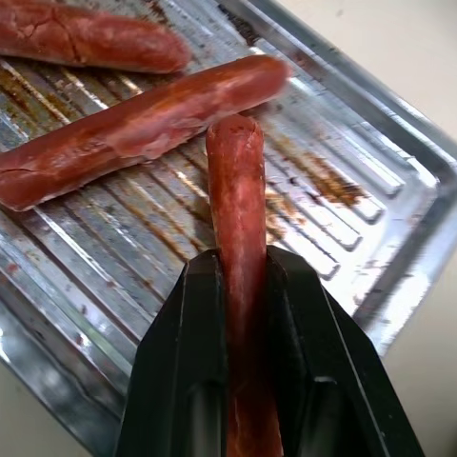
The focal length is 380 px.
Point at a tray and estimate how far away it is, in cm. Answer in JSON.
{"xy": [62, 283], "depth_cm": 10.6}
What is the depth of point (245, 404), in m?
0.079
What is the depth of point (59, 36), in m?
0.118
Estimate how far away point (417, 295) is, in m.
0.119
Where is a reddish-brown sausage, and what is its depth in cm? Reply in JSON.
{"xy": [136, 130], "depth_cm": 11.1}
